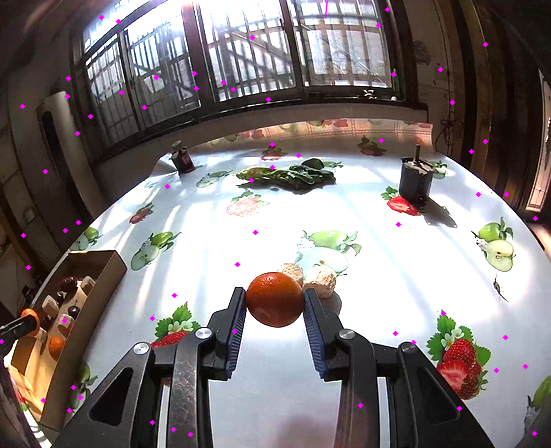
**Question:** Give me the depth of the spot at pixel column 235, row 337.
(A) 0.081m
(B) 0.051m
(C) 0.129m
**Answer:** A

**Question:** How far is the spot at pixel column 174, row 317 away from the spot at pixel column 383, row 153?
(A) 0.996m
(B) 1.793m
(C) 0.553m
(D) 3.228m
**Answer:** C

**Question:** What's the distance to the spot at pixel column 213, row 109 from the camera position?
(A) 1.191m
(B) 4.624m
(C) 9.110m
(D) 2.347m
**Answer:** A

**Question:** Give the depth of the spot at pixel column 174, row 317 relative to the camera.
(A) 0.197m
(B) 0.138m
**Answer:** A

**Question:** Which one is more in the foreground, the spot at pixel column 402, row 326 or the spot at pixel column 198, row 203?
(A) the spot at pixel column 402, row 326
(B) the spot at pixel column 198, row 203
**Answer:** A

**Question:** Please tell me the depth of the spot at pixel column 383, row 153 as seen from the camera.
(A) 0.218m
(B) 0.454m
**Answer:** B

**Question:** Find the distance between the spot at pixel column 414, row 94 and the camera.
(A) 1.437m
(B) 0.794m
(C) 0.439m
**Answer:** B

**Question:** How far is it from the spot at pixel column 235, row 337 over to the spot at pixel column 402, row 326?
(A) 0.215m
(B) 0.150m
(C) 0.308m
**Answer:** B

